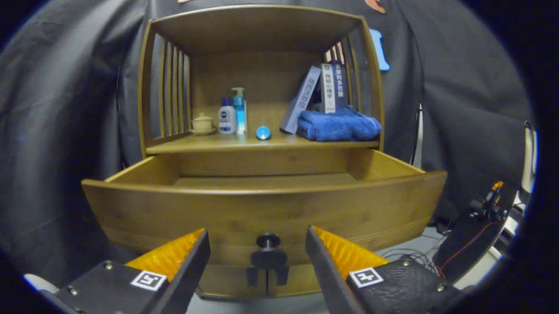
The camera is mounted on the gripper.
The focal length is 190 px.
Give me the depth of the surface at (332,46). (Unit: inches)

Estimated at 22.5 in.

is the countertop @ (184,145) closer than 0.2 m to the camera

No.

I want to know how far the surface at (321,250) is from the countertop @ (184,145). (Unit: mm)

Roughly 391 mm in a straight line.

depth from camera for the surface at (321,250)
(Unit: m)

It's roughly 0.108 m from the lens.

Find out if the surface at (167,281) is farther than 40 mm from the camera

Yes.

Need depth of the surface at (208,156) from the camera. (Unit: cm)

It's 43.3 cm away.

